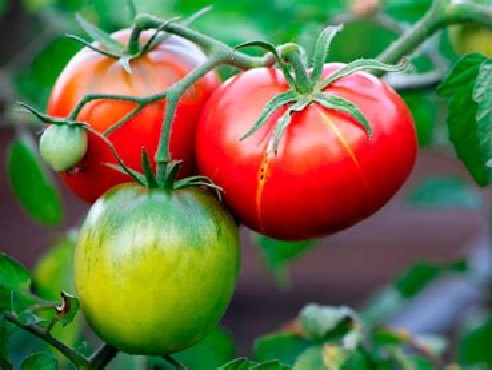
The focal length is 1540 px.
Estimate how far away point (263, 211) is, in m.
0.560
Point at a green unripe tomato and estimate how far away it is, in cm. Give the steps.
Location: (155, 267)
Edge pixels: (115, 346), (196, 189)
Size in pixels = √((196 - 115)² + (346 - 189)²) = 177 px
Physical size ≈ 6.4 cm
Depth = focal length × physical size / size in pixels = 1540 × 6.4 / 177 = 55.7 cm
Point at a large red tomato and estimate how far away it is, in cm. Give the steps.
Location: (306, 155)
Edge pixels: (196, 152), (415, 155)
Size in pixels = √((415 - 196)² + (155 - 152)²) = 219 px
Physical size ≈ 8.0 cm
Depth = focal length × physical size / size in pixels = 1540 × 8.0 / 219 = 56.3 cm
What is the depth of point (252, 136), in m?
0.555
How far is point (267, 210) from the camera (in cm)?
55.8
